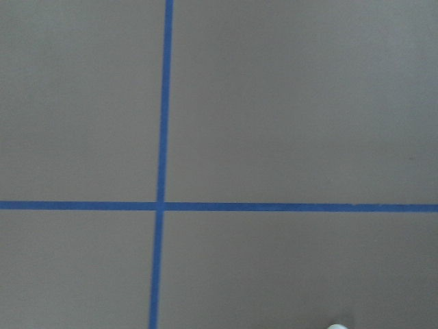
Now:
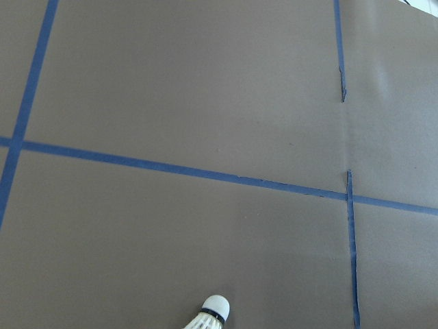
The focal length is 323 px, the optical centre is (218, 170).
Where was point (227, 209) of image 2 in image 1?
[343, 238]
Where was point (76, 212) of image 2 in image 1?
[213, 256]
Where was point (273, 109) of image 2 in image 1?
[388, 123]
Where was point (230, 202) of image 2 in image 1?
[346, 231]
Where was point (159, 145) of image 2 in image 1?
[273, 186]
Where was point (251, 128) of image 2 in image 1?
[364, 150]
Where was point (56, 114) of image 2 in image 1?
[184, 176]
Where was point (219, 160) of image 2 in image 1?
[331, 191]
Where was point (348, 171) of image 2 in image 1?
out of view
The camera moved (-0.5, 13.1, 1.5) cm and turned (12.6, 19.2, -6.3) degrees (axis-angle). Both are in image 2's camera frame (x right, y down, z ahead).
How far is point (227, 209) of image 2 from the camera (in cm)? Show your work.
Same point in image 1: (343, 238)
Lens distortion: small
With the camera's turn undone = (343, 238) rotated by (-12.6, -19.2, 6.3) degrees = (222, 318)
Parallax in y = 318 - 209 = 109 px
Pixels from centre = 318 - 170 = 148 px
Depth = (focal length * move down - pixels from centre * move ahead) / parallax = (323 * 13.1 - 148 * 1.5) / 109 = (4231.3 - 222) / 109 = 4009.3 / 109 = 36.8 cm
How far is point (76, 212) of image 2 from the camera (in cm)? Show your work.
Same point in image 1: (213, 256)
Lens distortion: small
With the camera's turn undone = (213, 256) rotated by (-12.6, -19.2, 6.3) degrees = (78, 341)
Parallax in y = 341 - 212 = 129 px
Pixels from centre = 341 - 170 = 171 px
Depth = (focal length * move down - pixels from centre * move ahead) / parallax = (323 * 13.1 - 171 * 1.5) / 129 = (4231.3 - 256.5) / 129 = 3974.8 / 129 = 30.8 cm
